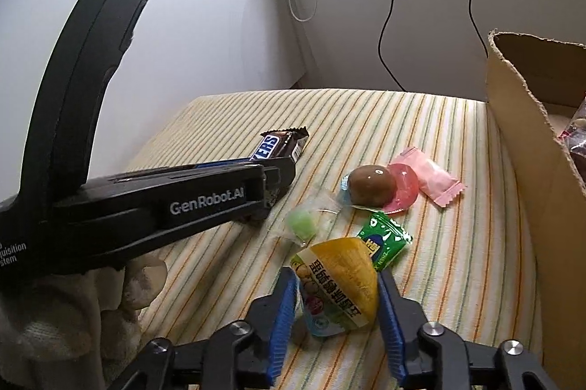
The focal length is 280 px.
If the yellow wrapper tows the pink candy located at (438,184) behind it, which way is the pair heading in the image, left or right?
left

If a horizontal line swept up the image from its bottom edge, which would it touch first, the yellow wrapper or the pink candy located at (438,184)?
the yellow wrapper

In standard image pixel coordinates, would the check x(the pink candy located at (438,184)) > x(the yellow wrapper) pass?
yes

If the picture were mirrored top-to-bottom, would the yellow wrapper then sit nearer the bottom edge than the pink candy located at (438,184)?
no

